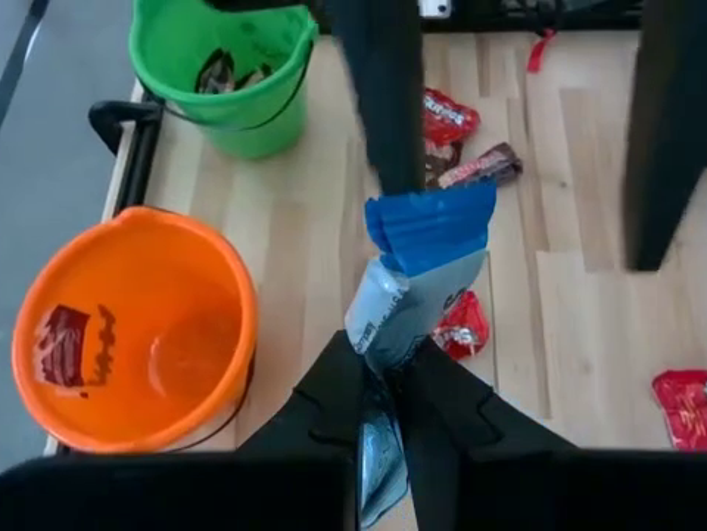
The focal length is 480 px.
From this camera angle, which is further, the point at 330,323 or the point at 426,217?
the point at 330,323

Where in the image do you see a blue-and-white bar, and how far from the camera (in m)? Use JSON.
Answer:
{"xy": [417, 273], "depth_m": 0.083}

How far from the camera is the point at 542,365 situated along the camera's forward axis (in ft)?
1.40

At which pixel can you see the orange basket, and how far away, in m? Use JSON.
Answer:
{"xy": [133, 344], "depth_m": 0.417}

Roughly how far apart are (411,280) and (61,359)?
0.35m

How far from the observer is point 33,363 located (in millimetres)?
314

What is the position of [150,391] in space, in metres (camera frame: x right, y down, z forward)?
(-0.177, 0.110, 0.407)

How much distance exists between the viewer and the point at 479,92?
1.758 feet

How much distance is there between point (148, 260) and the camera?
1.228 feet

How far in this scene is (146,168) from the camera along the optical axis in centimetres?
51.0

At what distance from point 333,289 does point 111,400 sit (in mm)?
212

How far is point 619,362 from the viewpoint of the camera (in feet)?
1.39

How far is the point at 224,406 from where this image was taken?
0.31 meters

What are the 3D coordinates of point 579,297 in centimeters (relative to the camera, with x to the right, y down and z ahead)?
(20.8, 2.9, 44.7)

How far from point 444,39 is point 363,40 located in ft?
1.74

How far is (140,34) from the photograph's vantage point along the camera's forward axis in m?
0.41

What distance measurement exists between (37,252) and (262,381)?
132.7 cm

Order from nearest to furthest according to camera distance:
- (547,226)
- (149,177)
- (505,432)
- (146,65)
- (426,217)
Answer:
(505,432), (426,217), (146,65), (547,226), (149,177)

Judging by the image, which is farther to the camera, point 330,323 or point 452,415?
point 330,323
